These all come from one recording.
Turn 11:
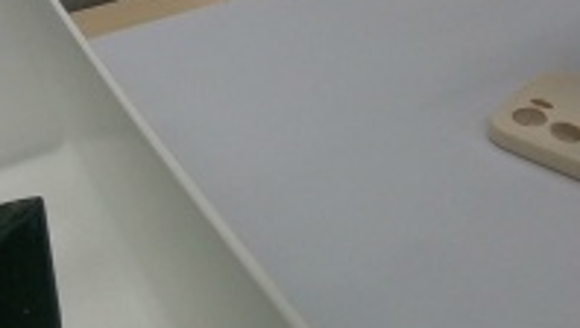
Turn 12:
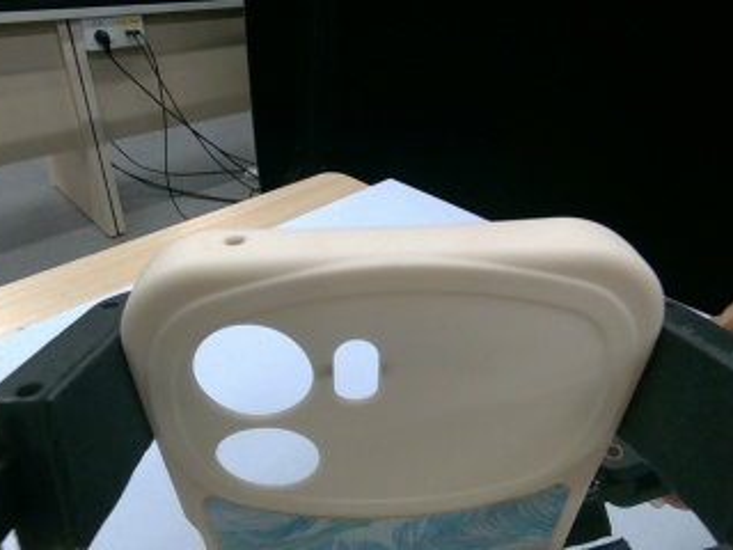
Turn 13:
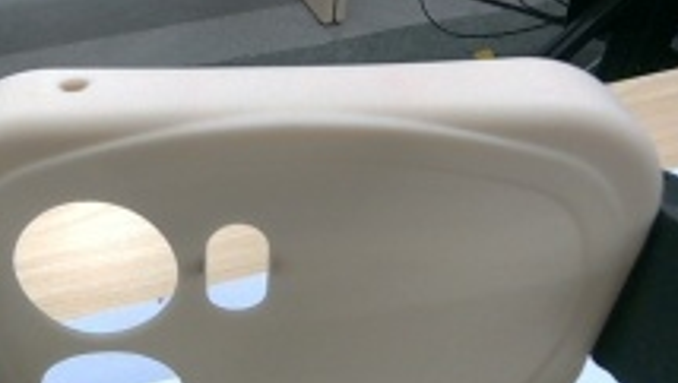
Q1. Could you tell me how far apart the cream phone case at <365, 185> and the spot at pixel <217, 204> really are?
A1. 1.6 centimeters.

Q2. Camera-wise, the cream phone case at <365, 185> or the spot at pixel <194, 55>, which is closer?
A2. The cream phone case at <365, 185>.

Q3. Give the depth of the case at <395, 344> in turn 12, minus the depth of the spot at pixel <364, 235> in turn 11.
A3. -20.7 centimeters.

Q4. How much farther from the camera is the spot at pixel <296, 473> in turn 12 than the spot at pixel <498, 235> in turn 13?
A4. 18.4 centimeters.

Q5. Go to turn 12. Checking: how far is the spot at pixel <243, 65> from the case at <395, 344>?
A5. 184.2 centimeters.

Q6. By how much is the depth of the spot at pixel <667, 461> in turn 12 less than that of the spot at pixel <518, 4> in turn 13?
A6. 178.2 centimeters.

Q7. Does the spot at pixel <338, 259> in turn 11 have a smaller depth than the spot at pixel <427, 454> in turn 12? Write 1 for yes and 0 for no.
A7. 0

